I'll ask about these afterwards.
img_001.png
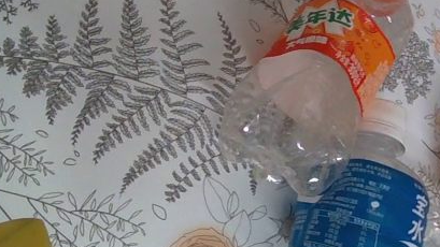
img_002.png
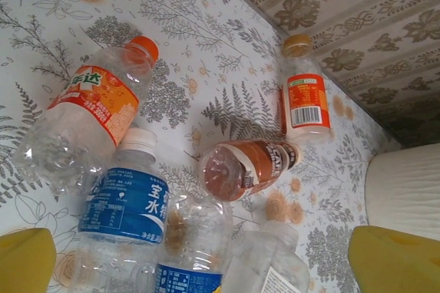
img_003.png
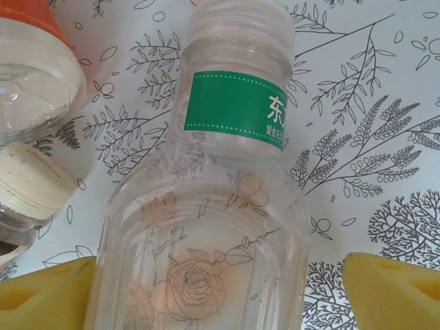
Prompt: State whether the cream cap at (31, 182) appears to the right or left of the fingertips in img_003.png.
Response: Left

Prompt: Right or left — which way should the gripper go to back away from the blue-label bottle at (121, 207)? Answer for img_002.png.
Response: Right

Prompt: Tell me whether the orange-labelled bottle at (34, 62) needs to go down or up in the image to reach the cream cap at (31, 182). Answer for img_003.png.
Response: Down

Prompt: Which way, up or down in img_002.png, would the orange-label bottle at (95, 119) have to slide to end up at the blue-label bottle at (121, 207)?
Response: Down

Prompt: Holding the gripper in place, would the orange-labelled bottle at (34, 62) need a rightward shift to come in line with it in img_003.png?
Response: Yes

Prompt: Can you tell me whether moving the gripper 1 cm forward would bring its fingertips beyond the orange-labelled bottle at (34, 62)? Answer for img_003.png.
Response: No

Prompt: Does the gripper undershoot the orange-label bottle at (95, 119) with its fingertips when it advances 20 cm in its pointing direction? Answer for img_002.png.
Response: No

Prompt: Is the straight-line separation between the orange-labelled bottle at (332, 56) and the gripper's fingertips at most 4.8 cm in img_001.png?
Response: No

